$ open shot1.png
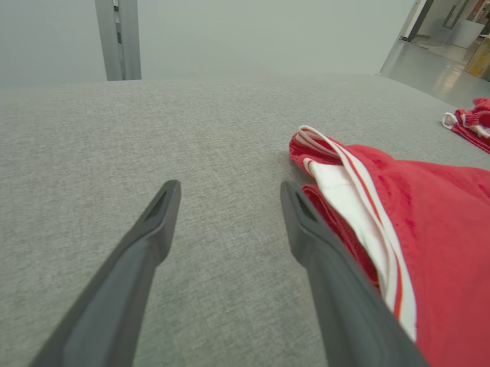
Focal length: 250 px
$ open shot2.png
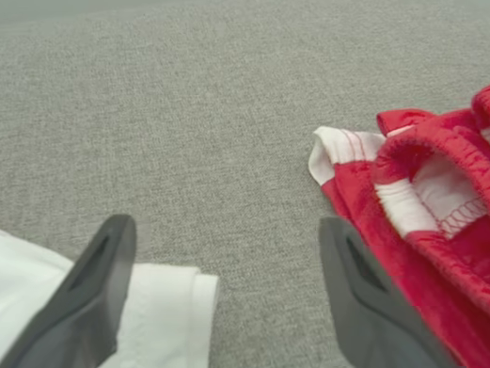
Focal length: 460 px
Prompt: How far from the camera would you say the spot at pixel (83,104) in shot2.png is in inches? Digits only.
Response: 8.6

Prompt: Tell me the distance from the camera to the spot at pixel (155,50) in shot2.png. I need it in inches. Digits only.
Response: 10.3

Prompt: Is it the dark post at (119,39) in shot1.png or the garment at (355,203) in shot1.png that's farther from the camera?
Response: dark post

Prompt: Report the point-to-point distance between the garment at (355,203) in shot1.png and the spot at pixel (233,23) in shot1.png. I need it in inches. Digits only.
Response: 23.2

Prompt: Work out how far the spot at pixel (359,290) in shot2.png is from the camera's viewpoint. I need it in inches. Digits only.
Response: 3.4

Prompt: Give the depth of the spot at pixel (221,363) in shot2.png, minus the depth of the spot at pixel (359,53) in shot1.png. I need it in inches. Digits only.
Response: -30.2

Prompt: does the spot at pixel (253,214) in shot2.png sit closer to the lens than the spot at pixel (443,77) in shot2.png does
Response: yes

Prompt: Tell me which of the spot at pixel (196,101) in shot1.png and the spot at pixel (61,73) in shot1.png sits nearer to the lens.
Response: spot at pixel (196,101) in shot1.png

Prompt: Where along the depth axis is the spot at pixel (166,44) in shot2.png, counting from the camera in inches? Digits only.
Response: 10.6

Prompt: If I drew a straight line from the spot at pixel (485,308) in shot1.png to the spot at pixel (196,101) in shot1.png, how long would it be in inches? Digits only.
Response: 10.5

